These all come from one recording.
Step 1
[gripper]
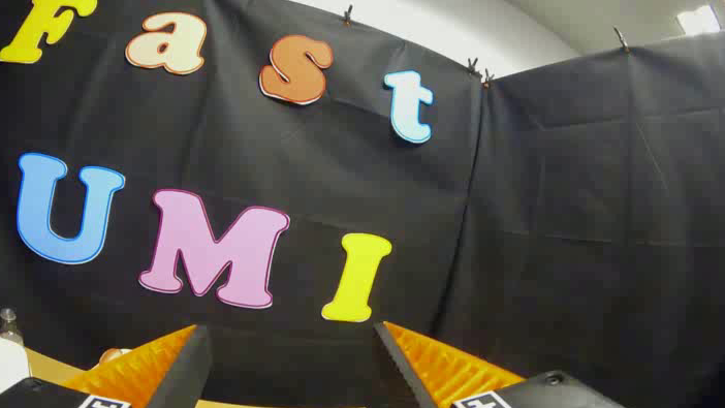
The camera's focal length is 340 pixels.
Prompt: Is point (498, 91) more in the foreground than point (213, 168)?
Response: no

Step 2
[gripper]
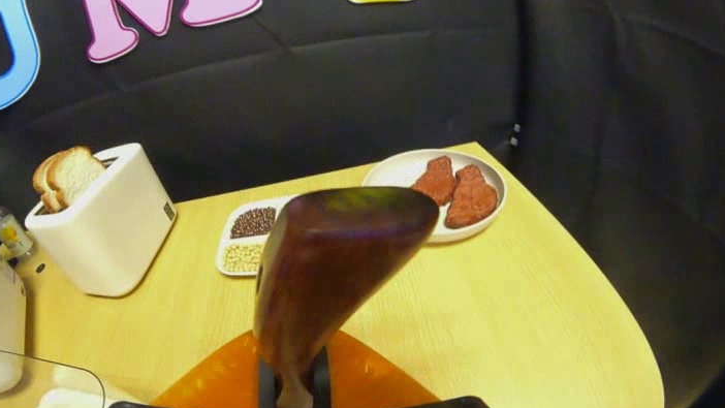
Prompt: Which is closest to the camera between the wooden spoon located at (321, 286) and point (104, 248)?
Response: That's the wooden spoon located at (321, 286).

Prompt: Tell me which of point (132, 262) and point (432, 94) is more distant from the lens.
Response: Point (432, 94) is the farther one.

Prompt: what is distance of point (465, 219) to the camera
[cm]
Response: Depth: 40.1 cm.

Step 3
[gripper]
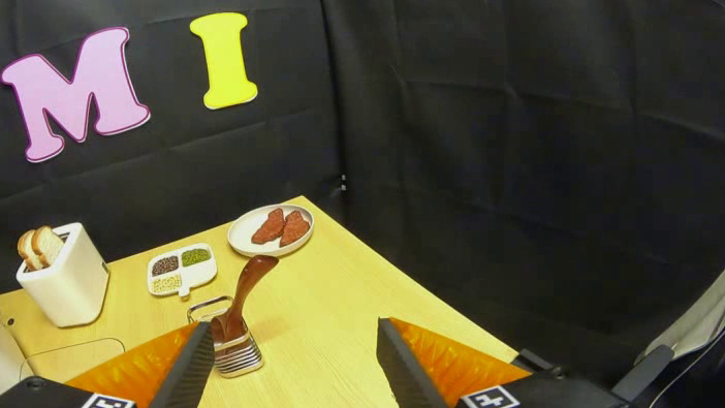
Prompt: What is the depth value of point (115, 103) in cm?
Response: It's about 62.5 cm away.

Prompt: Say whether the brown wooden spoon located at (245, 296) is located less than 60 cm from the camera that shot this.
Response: yes

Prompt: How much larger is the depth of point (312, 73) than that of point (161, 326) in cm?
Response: Approximately 49.6 cm.

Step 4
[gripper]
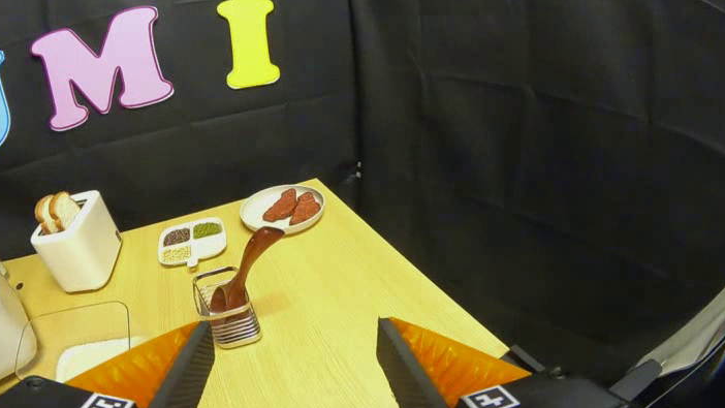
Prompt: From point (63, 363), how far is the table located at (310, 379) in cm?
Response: 42.9 cm or so.

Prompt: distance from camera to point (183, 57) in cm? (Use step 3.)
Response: I'd say 70.1 cm.

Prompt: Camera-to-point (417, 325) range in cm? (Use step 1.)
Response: I'd estimate 107.5 cm.

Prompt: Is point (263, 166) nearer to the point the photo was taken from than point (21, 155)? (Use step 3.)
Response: no

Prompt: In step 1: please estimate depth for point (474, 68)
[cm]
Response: 136.4 cm.

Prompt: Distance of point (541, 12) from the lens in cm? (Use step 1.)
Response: Depth: 173.9 cm.

